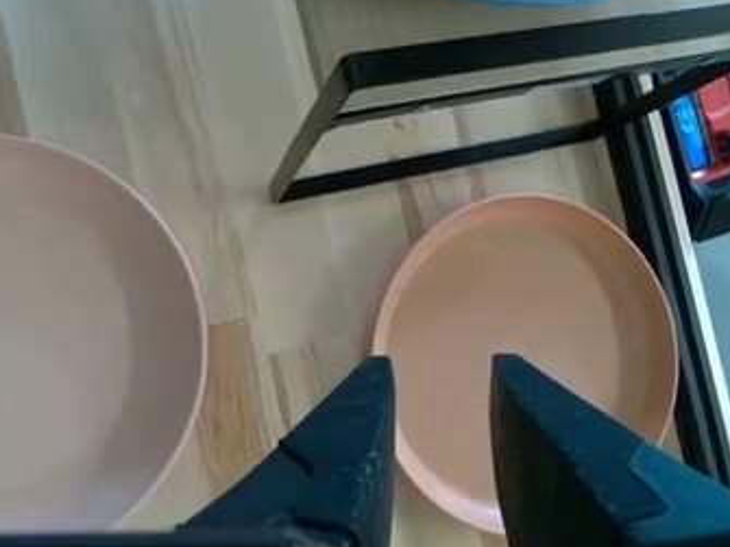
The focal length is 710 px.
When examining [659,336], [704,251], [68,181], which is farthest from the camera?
[704,251]

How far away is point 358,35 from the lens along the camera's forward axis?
23.7 centimetres

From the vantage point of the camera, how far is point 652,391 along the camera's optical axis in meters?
0.417

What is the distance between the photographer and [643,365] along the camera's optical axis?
16.65 inches

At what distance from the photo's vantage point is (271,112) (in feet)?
1.243

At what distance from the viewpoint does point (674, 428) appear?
0.428 metres

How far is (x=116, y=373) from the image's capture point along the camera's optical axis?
348 mm

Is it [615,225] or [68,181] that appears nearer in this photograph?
[68,181]

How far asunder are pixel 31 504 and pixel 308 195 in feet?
0.663

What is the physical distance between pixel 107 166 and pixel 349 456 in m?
0.319

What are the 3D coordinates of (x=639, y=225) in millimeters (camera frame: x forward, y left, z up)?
(424, -166, 29)

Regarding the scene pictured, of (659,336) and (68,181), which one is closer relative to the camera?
(68,181)

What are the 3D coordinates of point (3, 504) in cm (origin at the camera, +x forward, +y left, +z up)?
(33.1, 16.9, -10.7)

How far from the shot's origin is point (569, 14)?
0.245 m

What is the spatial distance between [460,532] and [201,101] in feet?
0.894

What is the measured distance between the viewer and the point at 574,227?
1.350 feet

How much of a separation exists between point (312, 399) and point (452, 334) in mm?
86

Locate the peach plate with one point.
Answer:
(528, 351)
